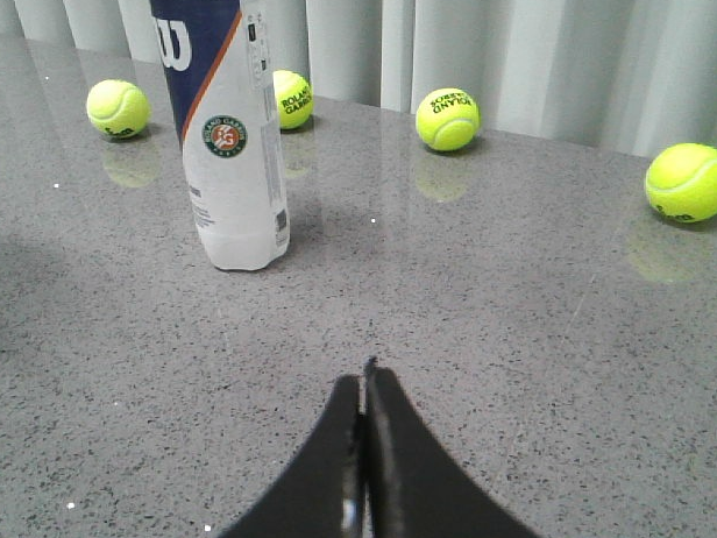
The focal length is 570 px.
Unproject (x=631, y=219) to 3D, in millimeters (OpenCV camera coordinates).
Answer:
(241, -44, 511)

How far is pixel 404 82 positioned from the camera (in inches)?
28.72

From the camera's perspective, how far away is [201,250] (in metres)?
0.477

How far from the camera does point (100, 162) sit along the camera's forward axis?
0.617 m

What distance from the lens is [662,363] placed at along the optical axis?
1.204 ft

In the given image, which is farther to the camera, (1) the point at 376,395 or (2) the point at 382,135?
(2) the point at 382,135

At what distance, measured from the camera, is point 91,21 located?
99.8 centimetres

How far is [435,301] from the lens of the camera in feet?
1.379

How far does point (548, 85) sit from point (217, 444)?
1.722 feet

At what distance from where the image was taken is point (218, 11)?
33.0cm

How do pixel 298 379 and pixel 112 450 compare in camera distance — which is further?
pixel 298 379

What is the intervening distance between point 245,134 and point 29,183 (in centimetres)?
32.4

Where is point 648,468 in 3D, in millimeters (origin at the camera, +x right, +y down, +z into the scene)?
(152, 104, 305)

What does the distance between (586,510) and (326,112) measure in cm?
57.3

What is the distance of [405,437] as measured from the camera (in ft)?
0.285

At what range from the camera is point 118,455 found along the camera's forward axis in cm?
31.5

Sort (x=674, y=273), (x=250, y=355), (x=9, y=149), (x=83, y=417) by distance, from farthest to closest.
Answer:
(x=9, y=149) → (x=674, y=273) → (x=250, y=355) → (x=83, y=417)

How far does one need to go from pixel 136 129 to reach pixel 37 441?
1.449 feet

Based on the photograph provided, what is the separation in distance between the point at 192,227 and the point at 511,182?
311 millimetres

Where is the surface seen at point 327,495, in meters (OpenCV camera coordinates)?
(-0.004, 0.028, 0.073)

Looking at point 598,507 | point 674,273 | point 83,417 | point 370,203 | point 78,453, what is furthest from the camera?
point 370,203

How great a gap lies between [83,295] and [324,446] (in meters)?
0.400
